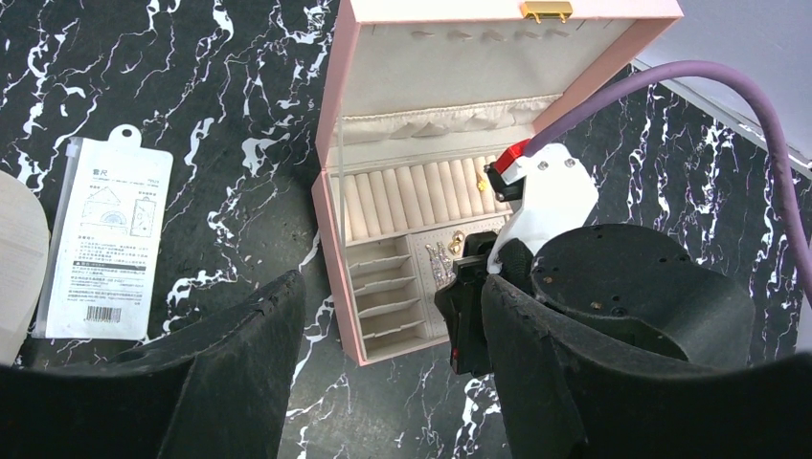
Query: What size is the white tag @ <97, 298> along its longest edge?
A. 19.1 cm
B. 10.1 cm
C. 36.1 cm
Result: A
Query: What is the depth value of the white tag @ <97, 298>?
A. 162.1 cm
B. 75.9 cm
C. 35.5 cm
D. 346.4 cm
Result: C
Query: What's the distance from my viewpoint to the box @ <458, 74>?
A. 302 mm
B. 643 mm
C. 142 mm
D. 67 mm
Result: A
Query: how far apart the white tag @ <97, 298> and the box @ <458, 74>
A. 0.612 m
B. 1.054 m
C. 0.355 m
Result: C
